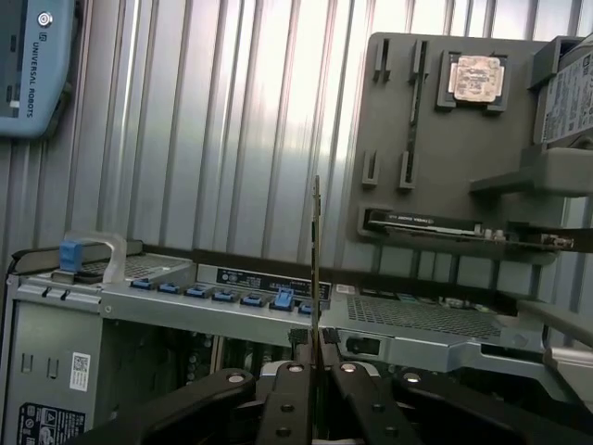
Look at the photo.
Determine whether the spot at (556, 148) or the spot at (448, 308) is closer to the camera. The spot at (556, 148).
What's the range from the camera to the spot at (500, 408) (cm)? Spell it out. Nine centimetres.
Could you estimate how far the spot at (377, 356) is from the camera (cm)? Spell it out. Twenty-two centimetres.
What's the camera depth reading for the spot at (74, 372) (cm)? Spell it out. Twenty-five centimetres.
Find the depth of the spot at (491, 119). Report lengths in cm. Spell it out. Thirty-six centimetres.
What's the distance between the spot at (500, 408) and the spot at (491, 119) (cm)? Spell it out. Thirty-four centimetres.
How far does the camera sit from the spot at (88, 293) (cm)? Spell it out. Twenty-four centimetres.
